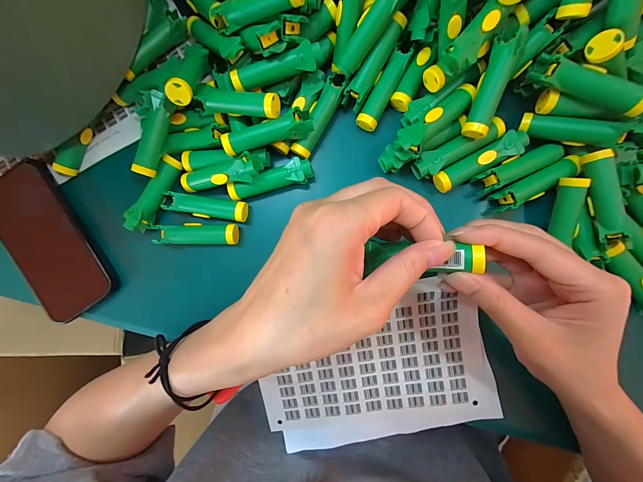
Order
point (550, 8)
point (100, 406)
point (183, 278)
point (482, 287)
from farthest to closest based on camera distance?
point (183, 278) → point (550, 8) → point (100, 406) → point (482, 287)

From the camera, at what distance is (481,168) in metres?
0.24

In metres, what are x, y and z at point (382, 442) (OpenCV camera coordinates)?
(0.066, 0.216, 0.296)

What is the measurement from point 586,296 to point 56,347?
96.3 centimetres

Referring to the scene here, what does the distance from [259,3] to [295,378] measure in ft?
1.07

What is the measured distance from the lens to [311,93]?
25.5 centimetres

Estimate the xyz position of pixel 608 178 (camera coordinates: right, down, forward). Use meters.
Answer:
(0.230, -0.050, 0.221)

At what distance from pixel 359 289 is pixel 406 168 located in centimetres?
16.6

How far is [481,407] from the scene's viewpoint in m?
0.26

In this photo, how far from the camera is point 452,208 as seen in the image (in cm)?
26.1

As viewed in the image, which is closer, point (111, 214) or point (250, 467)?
point (250, 467)

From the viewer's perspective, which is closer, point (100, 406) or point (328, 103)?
point (100, 406)

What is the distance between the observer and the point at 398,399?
0.864 ft

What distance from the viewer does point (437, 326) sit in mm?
252

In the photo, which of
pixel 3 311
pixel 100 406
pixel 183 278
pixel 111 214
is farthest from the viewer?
pixel 3 311

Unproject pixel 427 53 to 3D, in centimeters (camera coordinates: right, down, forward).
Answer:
(9.4, -16.5, 24.3)

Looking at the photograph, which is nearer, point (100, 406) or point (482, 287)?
point (482, 287)

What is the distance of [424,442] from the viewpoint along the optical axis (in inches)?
11.71

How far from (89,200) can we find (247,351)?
0.29 meters

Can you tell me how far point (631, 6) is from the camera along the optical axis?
196mm

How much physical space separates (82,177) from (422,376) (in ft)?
1.31

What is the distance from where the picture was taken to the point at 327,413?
26.9cm

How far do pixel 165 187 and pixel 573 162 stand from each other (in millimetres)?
372
